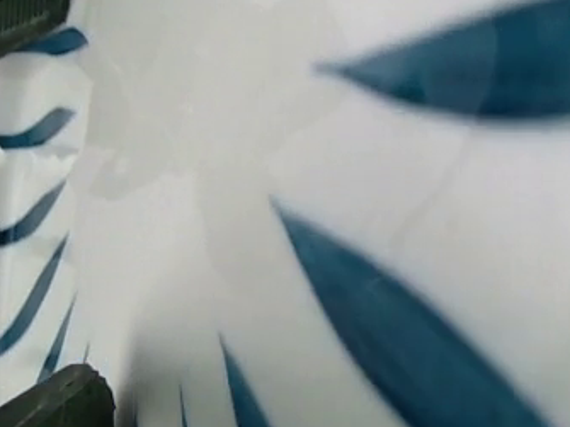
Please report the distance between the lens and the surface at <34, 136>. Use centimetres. roughly 17.1 cm
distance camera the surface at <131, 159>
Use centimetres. roughly 12.8 cm
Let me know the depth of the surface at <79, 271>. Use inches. roughly 5.5 in
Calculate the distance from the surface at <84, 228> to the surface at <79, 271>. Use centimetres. roughly 0.9 cm
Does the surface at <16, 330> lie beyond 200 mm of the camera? no
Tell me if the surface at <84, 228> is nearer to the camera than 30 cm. yes
